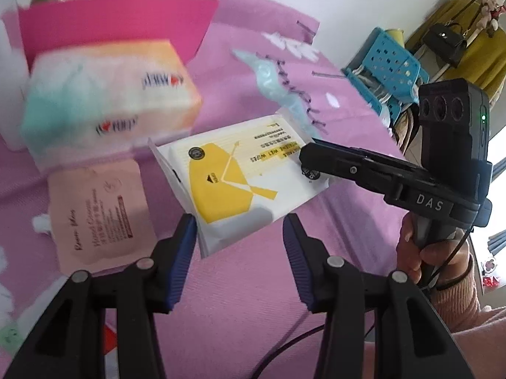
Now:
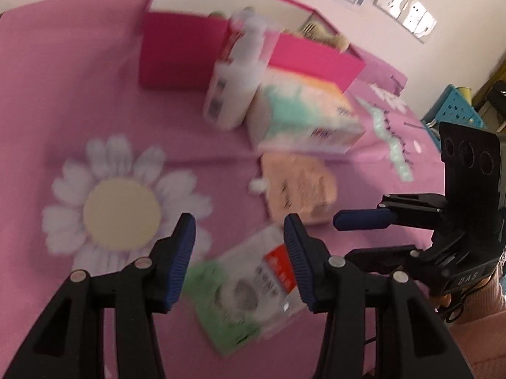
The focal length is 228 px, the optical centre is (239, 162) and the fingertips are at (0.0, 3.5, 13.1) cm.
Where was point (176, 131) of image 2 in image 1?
out of view
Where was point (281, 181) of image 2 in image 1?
[68, 212]
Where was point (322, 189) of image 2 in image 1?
[124, 213]
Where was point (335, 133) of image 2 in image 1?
[140, 118]
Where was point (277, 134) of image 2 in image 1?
[44, 149]
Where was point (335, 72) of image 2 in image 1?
[165, 25]
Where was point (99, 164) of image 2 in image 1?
out of view
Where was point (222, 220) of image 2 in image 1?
[17, 274]
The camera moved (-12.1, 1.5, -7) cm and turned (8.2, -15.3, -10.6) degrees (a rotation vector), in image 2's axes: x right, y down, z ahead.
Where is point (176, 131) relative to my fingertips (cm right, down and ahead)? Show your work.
In image 1: out of view, so can't triangulate
Depth ≈ 20.3 cm
Right of the camera ≈ -5.8 cm
Down from the camera ≈ -2.9 cm
Offset = (right, down, depth) - fingertips = (-5.8, -2.9, 20.3) - (0.0, 3.5, 13.1) = (-5.8, -6.4, 7.2) cm
Is that point where the fingertips would close? no
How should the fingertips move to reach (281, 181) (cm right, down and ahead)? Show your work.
In image 1: (68, 212)
Lens distortion: too large to triangulate
Depth ≈ 20.7 cm
Right of the camera = (x - centre x) · depth / focal length = (281 - 239) · 20.7 / 228 = 3.8 cm
Down from the camera = (y - centre y) · depth / focal length = (181 - 162) · 20.7 / 228 = 1.7 cm
Offset = (right, down, depth) - fingertips = (3.8, 1.7, 20.7) - (0.0, 3.5, 13.1) = (3.8, -1.8, 7.6) cm
Is that point where the fingertips would close? no
